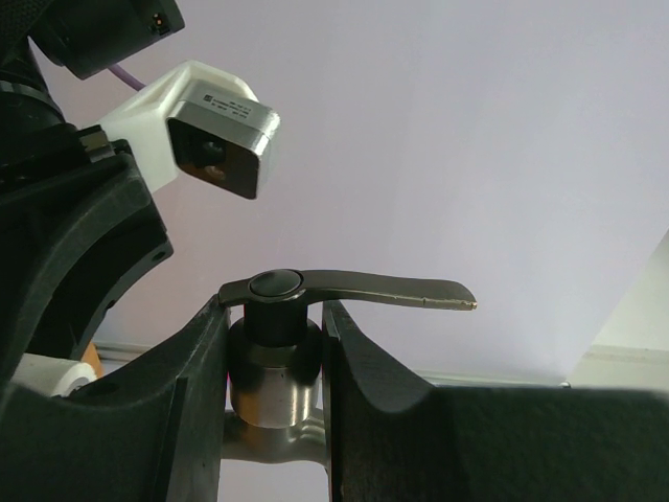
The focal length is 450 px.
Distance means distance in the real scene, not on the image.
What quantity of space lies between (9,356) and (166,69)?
52.2 cm

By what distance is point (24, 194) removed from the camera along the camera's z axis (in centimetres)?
13.4

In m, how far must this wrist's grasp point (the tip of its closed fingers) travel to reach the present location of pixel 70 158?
0.091

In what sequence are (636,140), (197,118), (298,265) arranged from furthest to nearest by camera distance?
1. (298,265)
2. (636,140)
3. (197,118)

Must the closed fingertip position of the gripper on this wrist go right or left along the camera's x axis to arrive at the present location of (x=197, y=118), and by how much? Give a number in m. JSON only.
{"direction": "left", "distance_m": 0.035}

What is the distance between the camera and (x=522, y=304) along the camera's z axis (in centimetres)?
79.9

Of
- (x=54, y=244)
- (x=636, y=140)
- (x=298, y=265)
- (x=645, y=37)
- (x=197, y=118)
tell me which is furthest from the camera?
(x=298, y=265)

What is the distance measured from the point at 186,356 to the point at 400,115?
0.563m

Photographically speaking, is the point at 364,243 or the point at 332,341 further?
the point at 364,243

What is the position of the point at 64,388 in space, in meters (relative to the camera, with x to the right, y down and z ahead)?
(-0.091, 0.046, 0.144)

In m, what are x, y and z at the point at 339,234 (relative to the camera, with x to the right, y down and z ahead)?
(0.006, -0.026, 0.717)

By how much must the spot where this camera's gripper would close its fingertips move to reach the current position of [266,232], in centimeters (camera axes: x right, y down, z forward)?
(-9.2, -4.8, 56.9)

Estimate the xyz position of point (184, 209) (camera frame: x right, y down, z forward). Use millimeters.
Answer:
(-237, -65, 691)

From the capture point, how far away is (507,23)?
0.539m

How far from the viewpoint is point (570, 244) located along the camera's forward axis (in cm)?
72.2

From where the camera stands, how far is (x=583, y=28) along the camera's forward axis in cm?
54.4

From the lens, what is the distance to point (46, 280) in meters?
0.138

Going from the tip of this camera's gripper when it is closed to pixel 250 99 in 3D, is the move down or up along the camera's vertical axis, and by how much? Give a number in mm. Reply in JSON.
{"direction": "up", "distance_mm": 81}

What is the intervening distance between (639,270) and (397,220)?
0.396 meters

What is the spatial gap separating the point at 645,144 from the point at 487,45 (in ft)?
0.861

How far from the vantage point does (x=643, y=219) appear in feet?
2.281

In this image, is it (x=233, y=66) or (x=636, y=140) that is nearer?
(x=233, y=66)

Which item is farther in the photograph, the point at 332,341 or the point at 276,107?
the point at 276,107

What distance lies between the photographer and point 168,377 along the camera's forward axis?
0.081 metres

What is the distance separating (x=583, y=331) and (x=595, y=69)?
1.525 feet

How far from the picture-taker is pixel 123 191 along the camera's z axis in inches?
5.79

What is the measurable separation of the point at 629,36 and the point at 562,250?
30.8 cm
